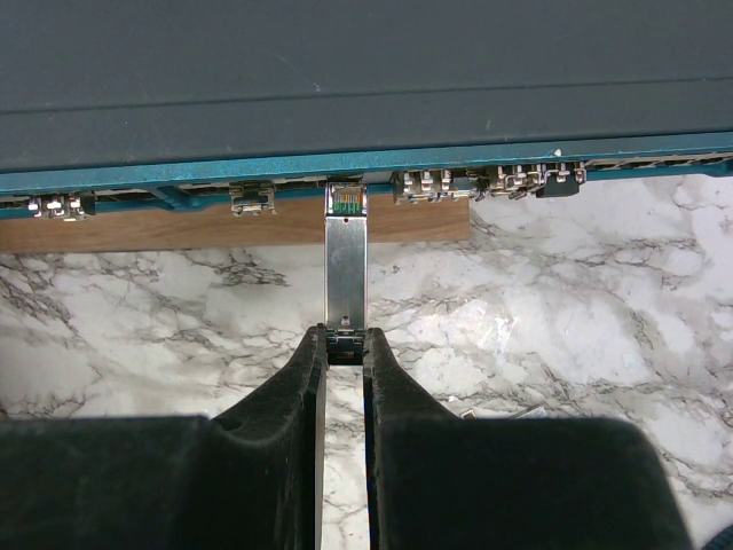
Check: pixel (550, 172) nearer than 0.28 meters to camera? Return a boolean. true
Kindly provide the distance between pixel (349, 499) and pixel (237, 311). Somewhere around 0.205 meters.
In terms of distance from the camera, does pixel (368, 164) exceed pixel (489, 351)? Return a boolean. false
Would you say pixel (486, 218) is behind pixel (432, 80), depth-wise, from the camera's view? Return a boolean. true
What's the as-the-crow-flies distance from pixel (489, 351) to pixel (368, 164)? I'd say 0.344 meters.
